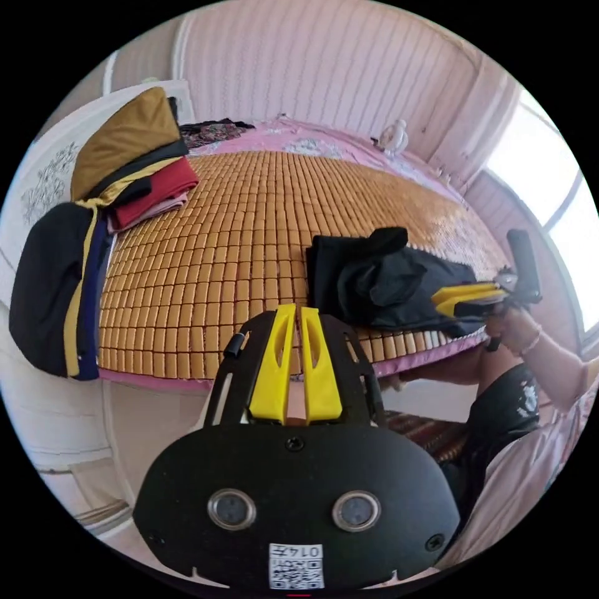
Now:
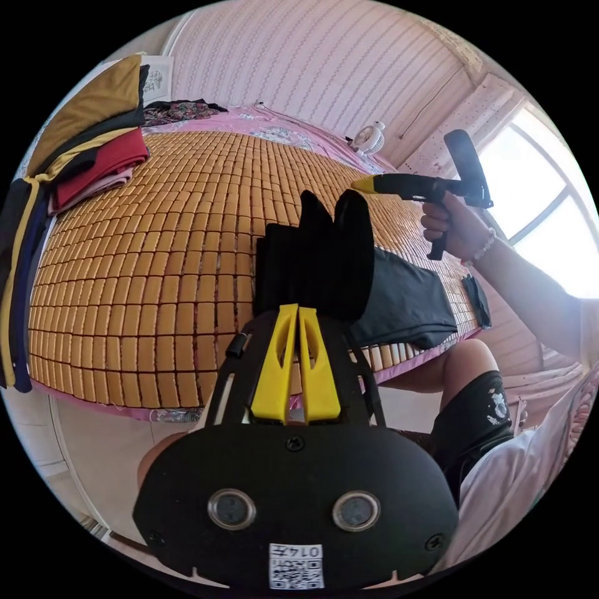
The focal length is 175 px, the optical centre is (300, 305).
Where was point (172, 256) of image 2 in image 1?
[240, 265]
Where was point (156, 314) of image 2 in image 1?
[233, 309]
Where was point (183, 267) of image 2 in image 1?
[250, 274]
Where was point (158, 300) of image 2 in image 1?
[233, 299]
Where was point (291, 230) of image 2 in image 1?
[333, 239]
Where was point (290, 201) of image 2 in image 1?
[329, 213]
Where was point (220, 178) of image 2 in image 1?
[266, 197]
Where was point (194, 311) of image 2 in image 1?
[263, 305]
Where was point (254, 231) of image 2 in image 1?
[303, 242]
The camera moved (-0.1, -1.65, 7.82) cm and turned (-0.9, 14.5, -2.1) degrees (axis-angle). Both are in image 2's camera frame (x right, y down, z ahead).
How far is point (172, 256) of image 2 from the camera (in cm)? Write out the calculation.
Same point in image 1: (240, 265)
Lens distortion: too large to triangulate
Estimated depth ≈ 23.4 cm
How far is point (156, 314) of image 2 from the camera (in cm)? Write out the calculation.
Same point in image 1: (233, 309)
Lens distortion: too large to triangulate
Estimated depth ≈ 19.5 cm
